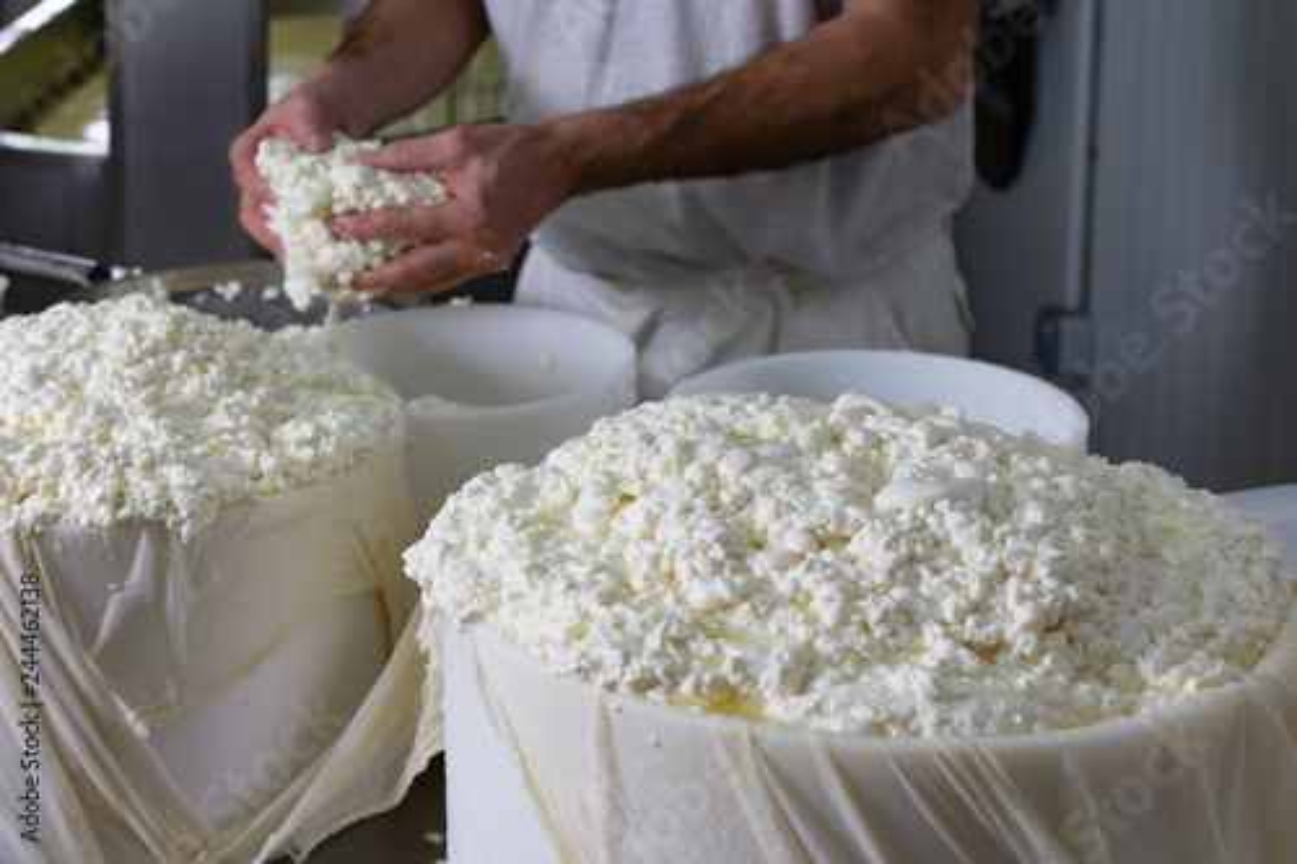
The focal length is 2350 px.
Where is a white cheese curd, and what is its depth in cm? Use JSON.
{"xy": [325, 201], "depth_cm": 174.2}
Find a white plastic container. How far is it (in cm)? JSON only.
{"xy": [911, 387], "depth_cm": 176.6}
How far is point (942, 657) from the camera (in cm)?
125.4
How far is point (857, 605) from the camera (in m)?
1.275
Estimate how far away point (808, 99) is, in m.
1.936
